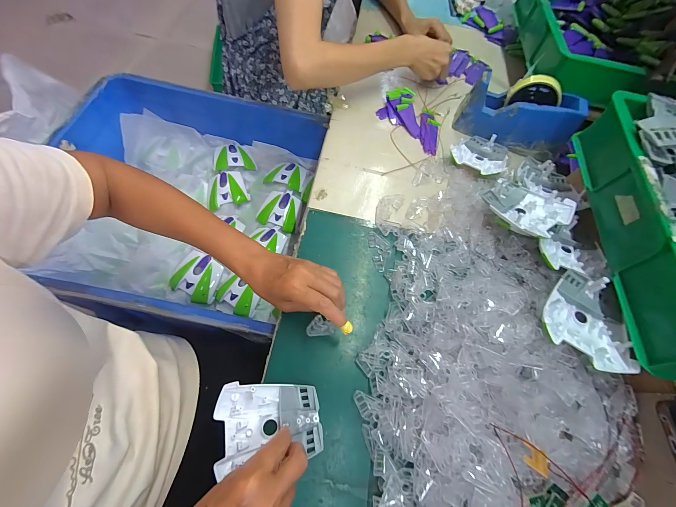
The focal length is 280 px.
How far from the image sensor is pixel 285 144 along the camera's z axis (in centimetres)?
70.4

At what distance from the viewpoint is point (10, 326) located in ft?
0.72

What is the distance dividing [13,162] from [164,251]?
357 mm

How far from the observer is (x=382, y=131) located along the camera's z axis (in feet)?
1.81

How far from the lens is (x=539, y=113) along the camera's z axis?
0.50m

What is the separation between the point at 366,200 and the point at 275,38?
0.45 meters

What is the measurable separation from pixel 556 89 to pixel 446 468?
0.60m

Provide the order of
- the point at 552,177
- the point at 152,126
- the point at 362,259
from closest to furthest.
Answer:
the point at 362,259 < the point at 552,177 < the point at 152,126

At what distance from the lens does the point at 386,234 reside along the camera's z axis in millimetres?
446

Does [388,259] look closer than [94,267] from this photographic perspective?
Yes

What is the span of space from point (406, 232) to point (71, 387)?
1.416 ft

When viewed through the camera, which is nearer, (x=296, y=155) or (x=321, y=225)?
(x=321, y=225)

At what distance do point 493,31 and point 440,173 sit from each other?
52.5 cm

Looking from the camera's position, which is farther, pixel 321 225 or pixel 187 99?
pixel 187 99

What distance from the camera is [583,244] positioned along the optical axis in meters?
0.42

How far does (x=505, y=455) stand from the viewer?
28.1 cm

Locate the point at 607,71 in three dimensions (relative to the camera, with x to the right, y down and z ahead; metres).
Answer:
(0.452, -0.305, 0.476)

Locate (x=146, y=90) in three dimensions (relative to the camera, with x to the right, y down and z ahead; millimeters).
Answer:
(-431, -366, 639)

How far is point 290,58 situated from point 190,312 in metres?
0.45

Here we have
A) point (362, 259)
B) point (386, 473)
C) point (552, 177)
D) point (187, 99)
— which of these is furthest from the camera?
point (187, 99)

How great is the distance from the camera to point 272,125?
26.21 inches

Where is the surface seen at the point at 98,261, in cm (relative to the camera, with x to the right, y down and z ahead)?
(-46.5, 1.6, 55.0)

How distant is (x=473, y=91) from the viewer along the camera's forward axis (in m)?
0.53
